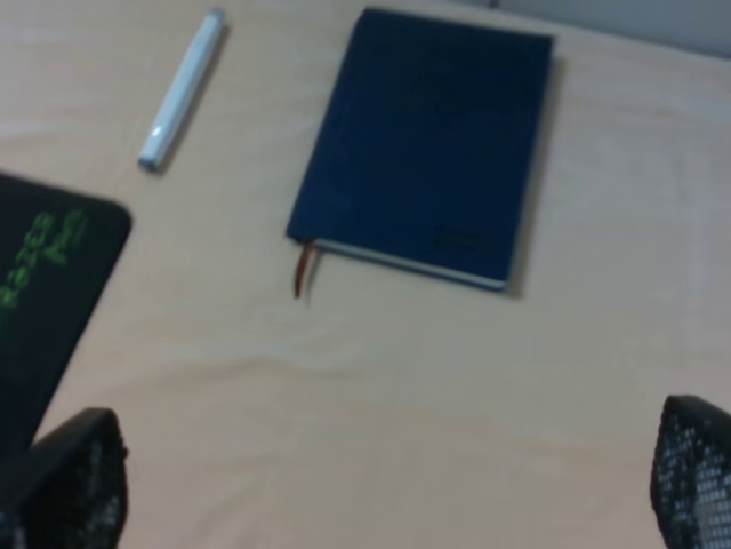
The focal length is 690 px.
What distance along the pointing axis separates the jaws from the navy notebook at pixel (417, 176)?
15.0 in
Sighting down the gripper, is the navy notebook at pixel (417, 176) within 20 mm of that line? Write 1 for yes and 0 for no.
0
